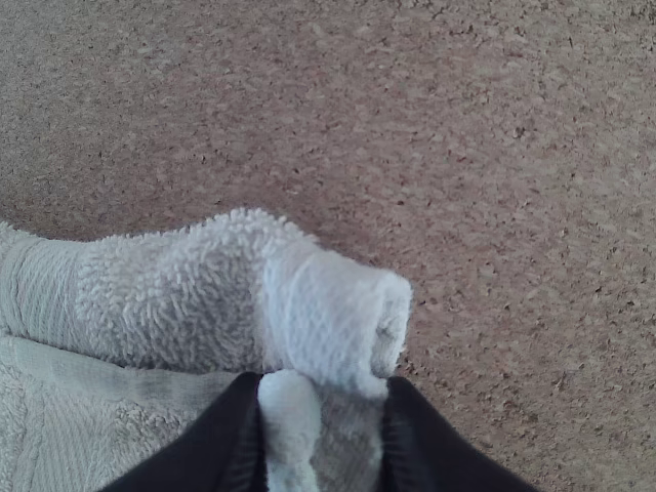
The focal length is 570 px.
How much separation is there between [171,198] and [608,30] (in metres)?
0.092

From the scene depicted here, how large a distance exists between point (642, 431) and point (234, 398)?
0.257 feet

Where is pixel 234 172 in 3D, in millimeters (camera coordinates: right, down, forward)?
(-19, -16, 106)

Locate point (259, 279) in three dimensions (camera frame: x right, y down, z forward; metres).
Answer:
(-0.013, 0.004, 0.099)

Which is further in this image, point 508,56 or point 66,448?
point 66,448

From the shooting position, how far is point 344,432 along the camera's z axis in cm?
9.5

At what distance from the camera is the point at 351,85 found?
98 mm

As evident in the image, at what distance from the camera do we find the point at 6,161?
4.74 inches

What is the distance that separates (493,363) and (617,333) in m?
0.025

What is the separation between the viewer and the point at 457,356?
0.327ft

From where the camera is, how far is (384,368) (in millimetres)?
96

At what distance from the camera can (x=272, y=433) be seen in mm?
90

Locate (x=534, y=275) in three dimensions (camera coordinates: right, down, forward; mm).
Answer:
(35, 3, 95)

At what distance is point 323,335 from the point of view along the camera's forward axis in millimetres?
93

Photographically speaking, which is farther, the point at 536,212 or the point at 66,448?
the point at 66,448

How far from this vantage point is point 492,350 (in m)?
0.098

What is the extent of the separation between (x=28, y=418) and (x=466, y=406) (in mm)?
107

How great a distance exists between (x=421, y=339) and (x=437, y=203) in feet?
0.081

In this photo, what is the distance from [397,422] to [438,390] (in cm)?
2.9

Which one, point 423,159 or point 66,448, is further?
point 66,448

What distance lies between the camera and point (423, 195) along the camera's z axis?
9.8cm
